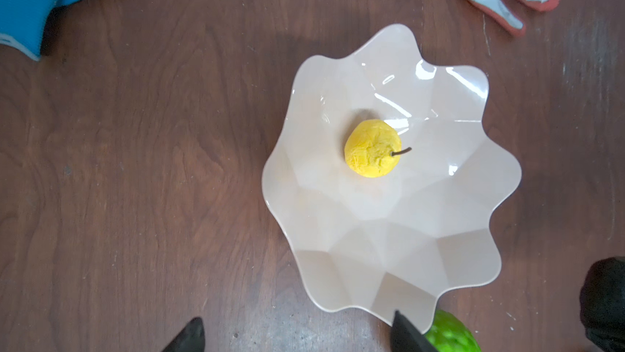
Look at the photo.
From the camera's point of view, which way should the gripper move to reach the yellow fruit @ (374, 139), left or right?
right
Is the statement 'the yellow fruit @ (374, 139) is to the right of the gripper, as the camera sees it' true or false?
true
